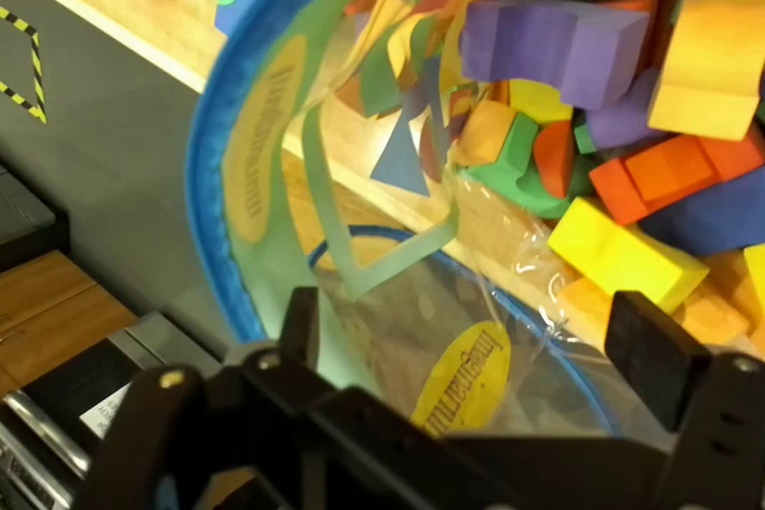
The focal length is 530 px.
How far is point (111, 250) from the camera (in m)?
2.81
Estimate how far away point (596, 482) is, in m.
0.08
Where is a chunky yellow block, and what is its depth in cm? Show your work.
Position in the image: (624, 260)
Endpoints: (607, 293), (641, 232)
Span in the image = sqrt((641 - 607)^2 + (293 - 232)^2) = 70 px
Actual span ≈ 4.0 cm
Distance = focal length * actual span / span in the image = 530 * 4.0 / 70 = 30.3 cm
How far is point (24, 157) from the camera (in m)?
2.93
